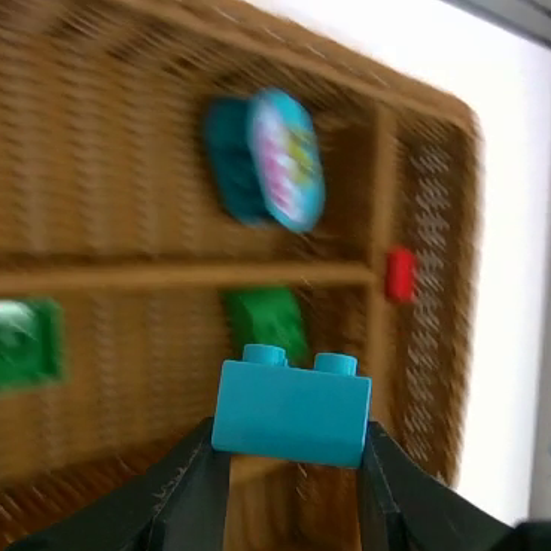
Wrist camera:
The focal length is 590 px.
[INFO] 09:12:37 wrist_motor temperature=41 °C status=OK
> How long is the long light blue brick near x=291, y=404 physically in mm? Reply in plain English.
I'd guess 32 millimetres.
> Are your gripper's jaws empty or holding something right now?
Holding something
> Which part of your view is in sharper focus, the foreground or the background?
The foreground is fairly sharp, while the background is blurred.
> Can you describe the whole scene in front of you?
My dark gripper is holding a light blue toy brick above a brown woven basket with dividers. Inside the basket are some blurry green items, a small red one and a teal one with a colourful printed face. A plain white surface shows beyond the basket's edge.
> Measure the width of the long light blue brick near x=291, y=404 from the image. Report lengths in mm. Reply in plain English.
About 19 millimetres, judging by the image.
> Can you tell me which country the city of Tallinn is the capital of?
Estonia
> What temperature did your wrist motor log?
41 °C
